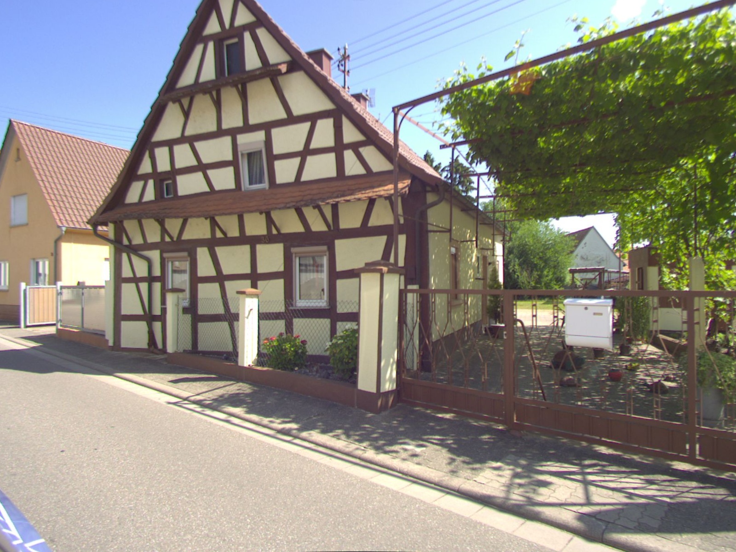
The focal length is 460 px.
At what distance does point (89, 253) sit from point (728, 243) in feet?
64.7

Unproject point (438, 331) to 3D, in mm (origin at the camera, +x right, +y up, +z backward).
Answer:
(791, -604, -5141)

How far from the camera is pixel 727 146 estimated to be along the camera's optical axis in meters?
7.46

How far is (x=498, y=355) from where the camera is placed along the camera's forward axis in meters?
9.68

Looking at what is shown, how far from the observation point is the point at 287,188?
8.50 meters

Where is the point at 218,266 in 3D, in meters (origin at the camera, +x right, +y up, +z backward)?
(-3.01, 0.19, -9.16)

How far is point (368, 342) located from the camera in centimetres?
624

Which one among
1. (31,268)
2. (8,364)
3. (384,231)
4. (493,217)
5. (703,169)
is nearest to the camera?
(384,231)

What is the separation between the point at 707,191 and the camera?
329 inches

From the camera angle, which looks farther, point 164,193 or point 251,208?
point 164,193

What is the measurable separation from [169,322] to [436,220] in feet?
19.2

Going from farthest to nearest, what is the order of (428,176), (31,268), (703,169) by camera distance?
(31,268)
(703,169)
(428,176)

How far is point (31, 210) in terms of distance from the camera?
1832 centimetres

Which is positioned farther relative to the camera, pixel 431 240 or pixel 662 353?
pixel 662 353

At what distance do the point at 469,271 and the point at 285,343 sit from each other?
4.89 meters

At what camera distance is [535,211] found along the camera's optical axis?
560 inches

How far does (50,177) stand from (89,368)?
42.5 feet

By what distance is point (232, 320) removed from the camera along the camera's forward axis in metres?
8.92

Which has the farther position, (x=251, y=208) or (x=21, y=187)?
(x=21, y=187)

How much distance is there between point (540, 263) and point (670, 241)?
4318cm

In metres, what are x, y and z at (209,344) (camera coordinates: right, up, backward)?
(-3.18, -1.34, -9.19)

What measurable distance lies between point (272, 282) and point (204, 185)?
247cm

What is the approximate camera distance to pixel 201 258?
30.4 ft
